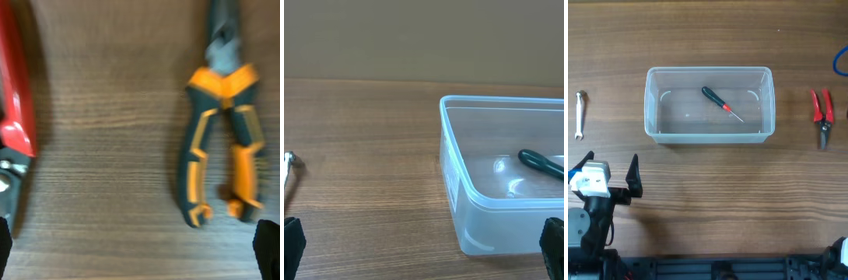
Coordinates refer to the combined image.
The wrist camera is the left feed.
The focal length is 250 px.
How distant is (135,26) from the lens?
15.2 cm

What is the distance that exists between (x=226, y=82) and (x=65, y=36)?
3.93 inches

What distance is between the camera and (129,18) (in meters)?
0.15

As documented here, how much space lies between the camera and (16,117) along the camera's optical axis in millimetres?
147

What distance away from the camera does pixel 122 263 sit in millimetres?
193

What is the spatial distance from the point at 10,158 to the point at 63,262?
0.298ft

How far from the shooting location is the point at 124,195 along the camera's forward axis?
0.18 m

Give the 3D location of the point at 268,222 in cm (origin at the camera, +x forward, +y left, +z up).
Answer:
(8.9, -4.5, -2.9)

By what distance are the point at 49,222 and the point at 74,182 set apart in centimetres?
3.7

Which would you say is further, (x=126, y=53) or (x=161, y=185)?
(x=161, y=185)

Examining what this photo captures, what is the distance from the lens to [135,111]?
164 millimetres

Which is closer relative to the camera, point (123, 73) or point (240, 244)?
point (123, 73)

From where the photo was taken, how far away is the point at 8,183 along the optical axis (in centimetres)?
16.0

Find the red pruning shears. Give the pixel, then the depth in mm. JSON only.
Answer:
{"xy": [19, 101], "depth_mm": 146}

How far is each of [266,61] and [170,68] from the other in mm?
61

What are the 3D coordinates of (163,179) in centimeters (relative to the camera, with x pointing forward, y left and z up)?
(17.7, -1.6, -2.8)

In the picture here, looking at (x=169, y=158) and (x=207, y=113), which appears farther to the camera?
(x=169, y=158)

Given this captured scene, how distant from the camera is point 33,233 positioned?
18.3 cm
